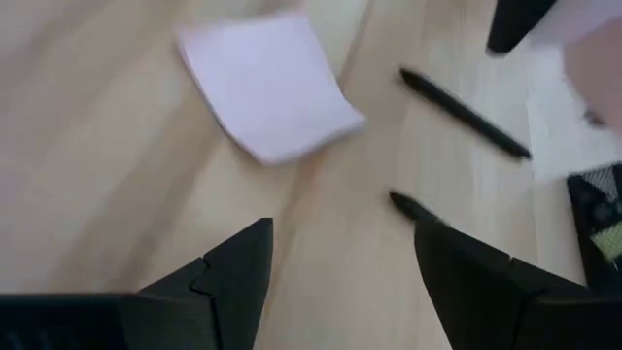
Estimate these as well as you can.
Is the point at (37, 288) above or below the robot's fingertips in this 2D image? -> Below.
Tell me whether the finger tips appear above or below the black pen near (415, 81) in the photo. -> Below.
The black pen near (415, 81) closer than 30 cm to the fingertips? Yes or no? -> Yes.
